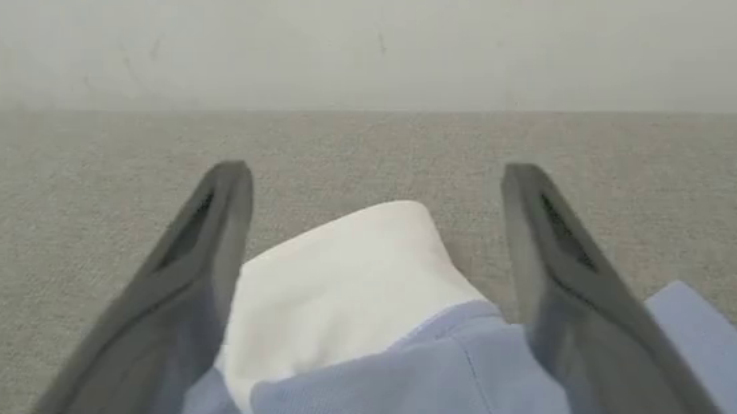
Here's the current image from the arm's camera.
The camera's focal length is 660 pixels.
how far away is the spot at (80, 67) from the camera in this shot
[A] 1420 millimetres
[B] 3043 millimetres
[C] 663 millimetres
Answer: [C]
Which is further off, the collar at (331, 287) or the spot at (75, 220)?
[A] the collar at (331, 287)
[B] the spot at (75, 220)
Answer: [B]
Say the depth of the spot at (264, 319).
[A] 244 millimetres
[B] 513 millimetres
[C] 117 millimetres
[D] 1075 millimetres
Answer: [A]
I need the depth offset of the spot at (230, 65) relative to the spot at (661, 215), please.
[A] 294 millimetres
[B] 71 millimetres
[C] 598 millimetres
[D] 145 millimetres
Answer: [A]
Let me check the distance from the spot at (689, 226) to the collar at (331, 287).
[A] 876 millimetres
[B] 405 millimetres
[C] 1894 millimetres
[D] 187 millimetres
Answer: [D]
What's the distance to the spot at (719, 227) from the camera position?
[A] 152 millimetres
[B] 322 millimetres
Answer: [B]
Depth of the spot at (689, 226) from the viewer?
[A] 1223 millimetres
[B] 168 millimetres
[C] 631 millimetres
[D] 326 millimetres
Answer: [D]
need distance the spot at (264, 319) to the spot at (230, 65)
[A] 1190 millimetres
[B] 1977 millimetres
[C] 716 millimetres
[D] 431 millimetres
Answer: [D]
